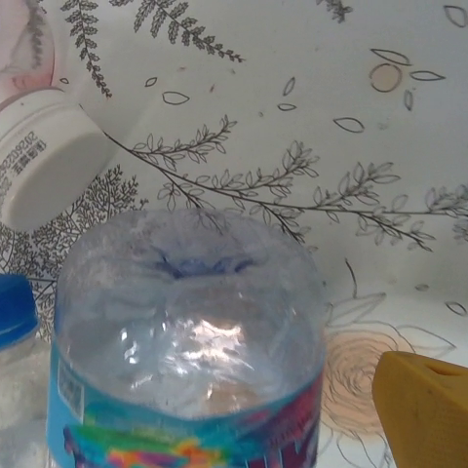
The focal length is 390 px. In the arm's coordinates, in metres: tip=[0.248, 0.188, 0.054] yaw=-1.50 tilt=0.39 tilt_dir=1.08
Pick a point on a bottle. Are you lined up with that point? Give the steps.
Bottle: at (187, 355)
Going straight down, the gripper lands at: (183, 373)
Error right in the picture ~ 0.003 m
Error up in the picture ~ 0.009 m
Picture right, in the arm's axes = (cos(yaw), sin(yaw)) = (cos(-1.50), sin(-1.50)) = (0.071, -0.997)
Picture up, in the arm's axes = (-sin(yaw), cos(yaw)) = (0.997, 0.071)
Move = error right * picture right + error up * picture up = 0.003 * (0.071, -0.997) + 0.009 * (0.997, 0.071) = (0.009, -0.002) m
New position = tip + move = (0.248, 0.188) + (0.009, -0.002) = (0.257, 0.186) m
Length of the move = sqrt(0.009**2 + (-0.002)**2) = 0.009 m
Lined up (within 0.02 m)? 0.009 < 0.02, so yes
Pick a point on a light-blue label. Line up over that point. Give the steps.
Light-blue label: at (97, 431)
Going straight down, the gripper lands at: (183, 373)
Error right in the picture ~ -0.017 m
Error up in the picture ~ -0.010 m
Picture right, in the arm's axes = (cos(yaw), sin(yaw)) = (cos(-1.50), sin(-1.50)) = (0.071, -0.997)
Picture up, in the arm's axes = (-sin(yaw), cos(yaw)) = (0.997, 0.071)
Move = error right * picture right + error up * picture up = -0.017 * (0.071, -0.997) + (-0.010) * (0.997, 0.071) = (-0.011, 0.016) m
New position = tip + move = (0.248, 0.188) + (-0.011, 0.016) = (0.237, 0.204) m
Length of the move = sqrt((-0.011)**2 + 0.016**2) = 0.019 m
Lined up to begin with (within 0.02 m)? 0.019 < 0.02, so yes
